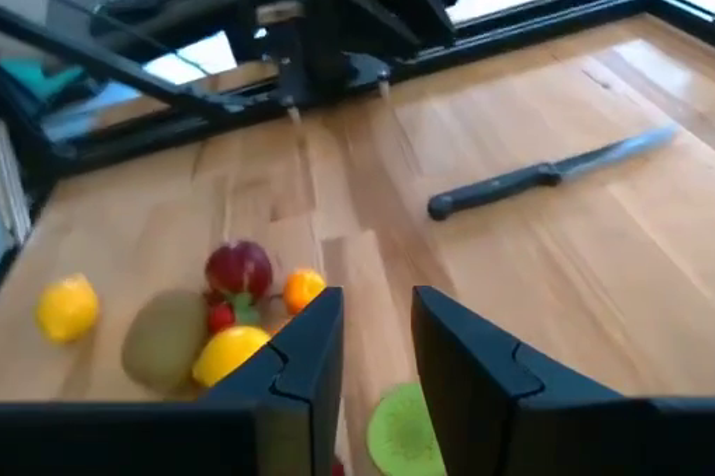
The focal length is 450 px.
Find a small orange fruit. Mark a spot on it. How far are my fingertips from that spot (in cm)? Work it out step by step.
Where the fingertips would meet: pixel (385, 301), depth ~ 10.9 cm
Small orange fruit: pixel (306, 284), depth ~ 31.4 cm
Forward = object depth - fingertip depth = 31.4 - 10.9 = 20.5 cm
Right of the fingertips ~ -3.5 cm
Down from the fingertips ~ 2.3 cm
Total distance = sqrt(forward**2 + right**2 + down**2) = sqrt(20.5**2 + (-3.5)**2 + 2.3**2) = 20.9 cm
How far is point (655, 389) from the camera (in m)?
0.237
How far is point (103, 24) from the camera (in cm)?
70.7
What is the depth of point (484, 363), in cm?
6.7
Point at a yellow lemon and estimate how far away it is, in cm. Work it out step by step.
Location: (69, 301)
Edges: (55, 284), (80, 335)
Span in the image = sqrt((80 - 55)**2 + (335 - 284)**2) = 57 px
True span ~ 4.5 cm
Depth = focal length * true span / span in the image = 450 * 4.5 / 57 = 35.5 cm
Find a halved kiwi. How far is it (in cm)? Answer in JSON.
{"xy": [403, 443], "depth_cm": 21.7}
